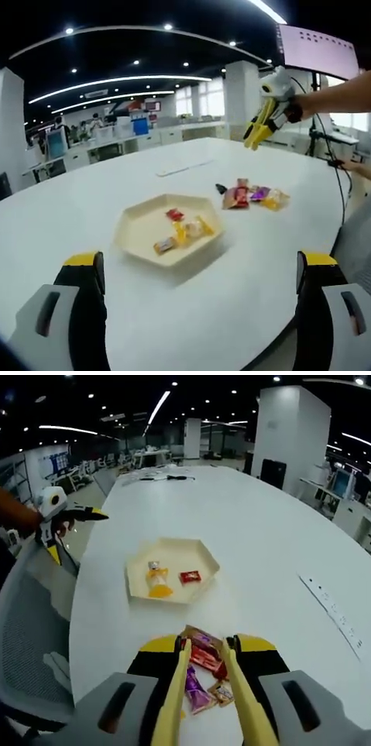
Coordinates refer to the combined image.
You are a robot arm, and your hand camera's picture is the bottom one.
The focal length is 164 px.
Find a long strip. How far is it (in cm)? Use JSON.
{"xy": [332, 607], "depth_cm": 31.9}
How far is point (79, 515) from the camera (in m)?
0.291
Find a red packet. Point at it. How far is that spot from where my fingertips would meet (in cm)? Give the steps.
Where the fingertips would meet: pixel (222, 630), depth ≈ 12.8 cm
Red packet: pixel (190, 577), depth ≈ 35.1 cm
Forward = object depth - fingertip depth = 35.1 - 12.8 = 22.3 cm
Right of the fingertips ≈ -5.1 cm
Down from the fingertips ≈ -2.7 cm
Total distance = sqrt(forward^2 + right^2 + down^2) = sqrt(22.3^2 + (-5.1)^2 + (-2.7)^2) = 23.0 cm
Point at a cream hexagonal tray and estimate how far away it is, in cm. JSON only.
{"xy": [189, 554], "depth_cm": 42.4}
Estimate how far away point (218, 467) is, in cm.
155.4
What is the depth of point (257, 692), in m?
0.052
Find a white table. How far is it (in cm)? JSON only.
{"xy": [274, 530], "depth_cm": 57.1}
